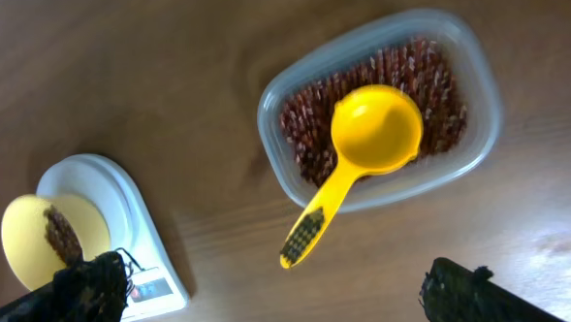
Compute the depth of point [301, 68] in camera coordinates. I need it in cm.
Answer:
23 centimetres
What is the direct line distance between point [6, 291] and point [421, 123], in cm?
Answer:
64 centimetres
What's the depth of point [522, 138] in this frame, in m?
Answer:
0.26 metres
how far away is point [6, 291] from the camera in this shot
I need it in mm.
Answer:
489 millimetres
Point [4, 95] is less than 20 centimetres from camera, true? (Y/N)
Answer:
N
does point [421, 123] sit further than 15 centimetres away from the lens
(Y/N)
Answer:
Y
